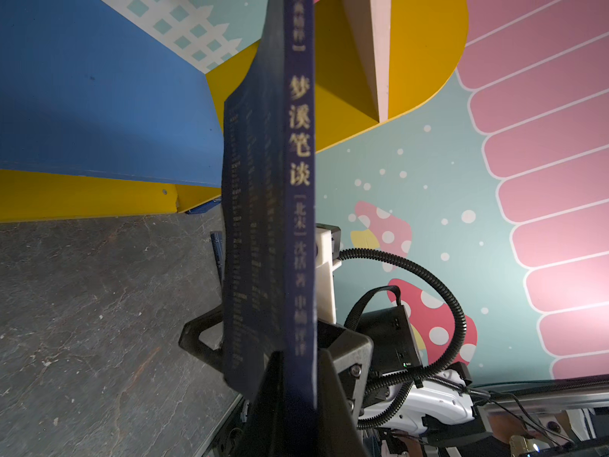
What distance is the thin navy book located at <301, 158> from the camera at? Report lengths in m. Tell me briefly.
Depth: 0.061 metres.
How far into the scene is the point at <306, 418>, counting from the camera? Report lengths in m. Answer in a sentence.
The camera is 0.066 metres from the point at <306, 418>.
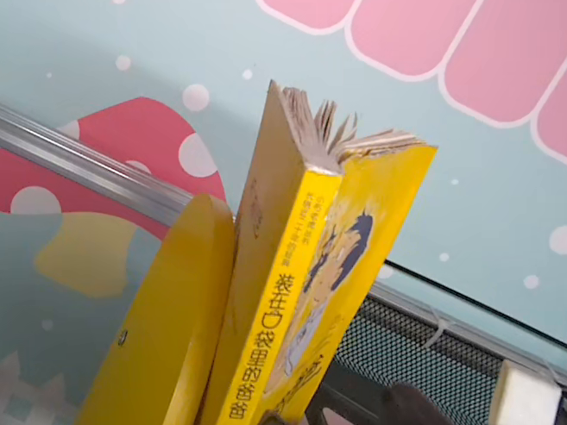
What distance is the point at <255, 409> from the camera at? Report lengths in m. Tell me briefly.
Depth: 0.253 metres.
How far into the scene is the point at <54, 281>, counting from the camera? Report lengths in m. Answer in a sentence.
The camera is 0.650 metres from the point at <54, 281>.
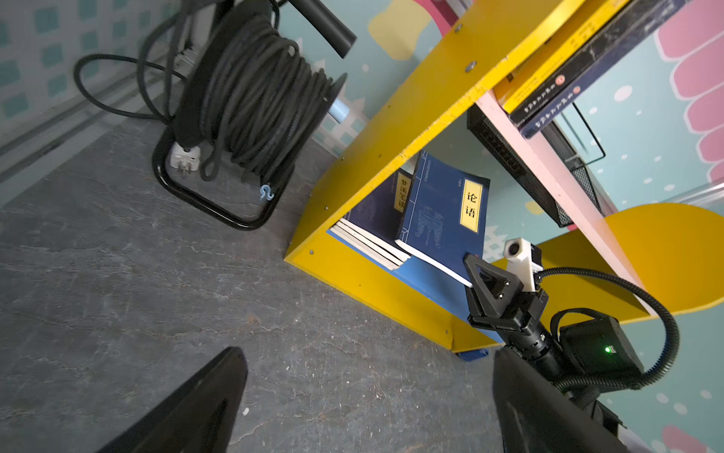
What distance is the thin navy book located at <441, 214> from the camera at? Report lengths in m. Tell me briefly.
Depth: 0.369 metres.
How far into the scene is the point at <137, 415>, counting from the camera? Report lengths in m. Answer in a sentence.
The camera is 0.280 metres from the point at <137, 415>.
